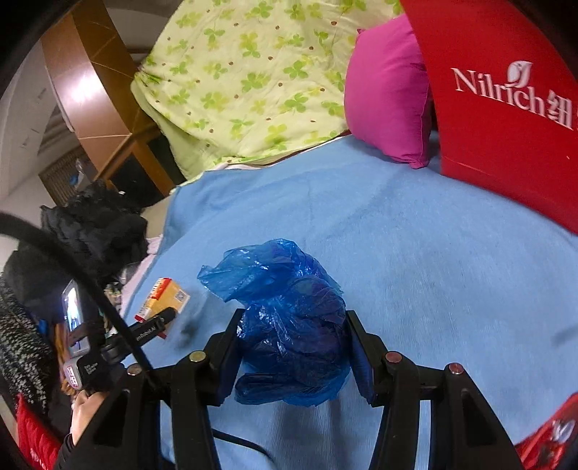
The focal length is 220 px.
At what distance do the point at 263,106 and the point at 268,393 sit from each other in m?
0.983

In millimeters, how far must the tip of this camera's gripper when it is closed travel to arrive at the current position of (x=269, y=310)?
34

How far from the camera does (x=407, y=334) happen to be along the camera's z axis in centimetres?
17.5

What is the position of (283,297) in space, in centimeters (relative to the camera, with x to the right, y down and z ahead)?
(-0.4, 1.9, 10.3)

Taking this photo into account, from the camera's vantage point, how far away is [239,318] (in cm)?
10.3

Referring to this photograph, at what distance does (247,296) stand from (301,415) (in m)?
0.141

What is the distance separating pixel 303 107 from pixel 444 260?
0.800 metres

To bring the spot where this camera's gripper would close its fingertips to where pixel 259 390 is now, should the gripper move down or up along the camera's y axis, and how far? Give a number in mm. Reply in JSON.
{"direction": "down", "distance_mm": 27}

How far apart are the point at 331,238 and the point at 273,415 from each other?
0.757 ft

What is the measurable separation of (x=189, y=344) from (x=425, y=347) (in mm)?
304

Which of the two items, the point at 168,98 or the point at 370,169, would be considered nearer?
the point at 370,169

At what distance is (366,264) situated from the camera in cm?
24.9

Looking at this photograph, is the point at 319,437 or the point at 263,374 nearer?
the point at 263,374

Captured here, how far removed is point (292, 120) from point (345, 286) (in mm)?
754

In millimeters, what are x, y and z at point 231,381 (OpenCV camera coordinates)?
(-25, 52, 79)

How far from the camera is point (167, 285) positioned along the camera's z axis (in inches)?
11.03

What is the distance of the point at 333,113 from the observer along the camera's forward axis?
2.323 feet

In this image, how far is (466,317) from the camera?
0.509 ft

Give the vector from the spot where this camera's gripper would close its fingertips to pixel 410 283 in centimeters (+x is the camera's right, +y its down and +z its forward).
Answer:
(12.3, -0.7, 8.0)

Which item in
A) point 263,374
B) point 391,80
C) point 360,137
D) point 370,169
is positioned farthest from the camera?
point 360,137

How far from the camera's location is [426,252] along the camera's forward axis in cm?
22.4

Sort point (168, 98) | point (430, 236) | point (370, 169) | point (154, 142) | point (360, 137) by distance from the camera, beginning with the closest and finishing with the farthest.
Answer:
1. point (430, 236)
2. point (370, 169)
3. point (360, 137)
4. point (168, 98)
5. point (154, 142)

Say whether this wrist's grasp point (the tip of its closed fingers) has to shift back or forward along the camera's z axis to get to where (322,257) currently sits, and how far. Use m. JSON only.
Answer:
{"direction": "forward", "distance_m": 0.155}

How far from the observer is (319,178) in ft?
1.494

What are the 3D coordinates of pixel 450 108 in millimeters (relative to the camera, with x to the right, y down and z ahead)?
(213, -198, 192)

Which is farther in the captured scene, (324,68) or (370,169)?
(324,68)

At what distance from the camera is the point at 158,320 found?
0.696 feet
